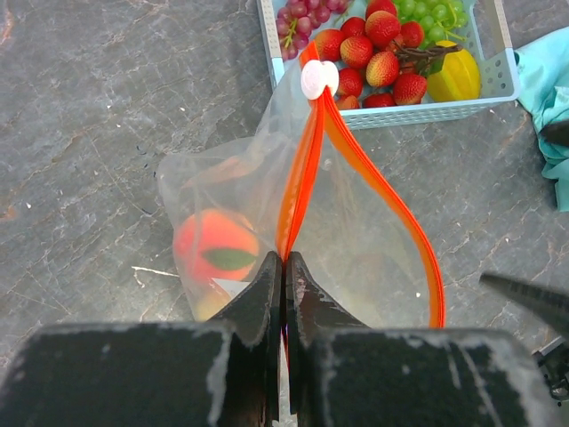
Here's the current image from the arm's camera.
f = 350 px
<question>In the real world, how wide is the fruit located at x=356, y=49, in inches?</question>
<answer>1.5 inches, roughly.</answer>
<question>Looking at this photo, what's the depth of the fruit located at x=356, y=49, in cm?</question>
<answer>The depth is 40.2 centimeters.</answer>
